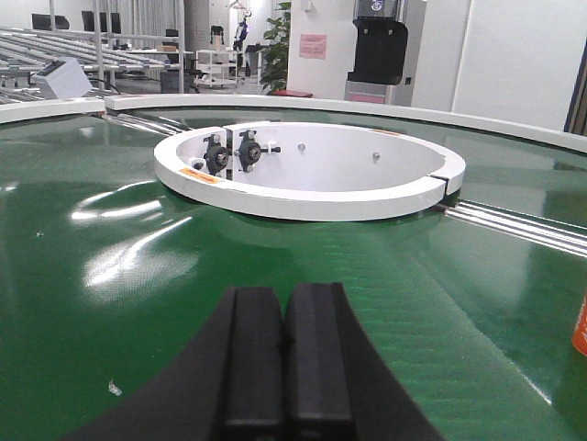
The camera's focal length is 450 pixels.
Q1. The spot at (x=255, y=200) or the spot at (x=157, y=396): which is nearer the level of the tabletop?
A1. the spot at (x=255, y=200)

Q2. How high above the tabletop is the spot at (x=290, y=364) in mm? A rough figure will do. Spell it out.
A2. one hundred eighty-seven millimetres

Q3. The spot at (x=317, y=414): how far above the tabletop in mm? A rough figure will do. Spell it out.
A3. one hundred eighty-eight millimetres

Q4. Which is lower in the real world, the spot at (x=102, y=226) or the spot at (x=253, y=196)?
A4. the spot at (x=102, y=226)

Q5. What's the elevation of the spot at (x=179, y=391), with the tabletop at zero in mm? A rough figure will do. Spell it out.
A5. one hundred eighty-eight millimetres

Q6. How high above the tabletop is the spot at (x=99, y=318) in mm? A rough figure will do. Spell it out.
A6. zero millimetres

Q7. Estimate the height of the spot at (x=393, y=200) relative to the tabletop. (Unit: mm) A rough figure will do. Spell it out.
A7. thirty-one millimetres

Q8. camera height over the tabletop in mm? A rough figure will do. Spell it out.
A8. two hundred forty-eight millimetres

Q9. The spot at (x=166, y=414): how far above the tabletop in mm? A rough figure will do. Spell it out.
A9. one hundred eighty-nine millimetres

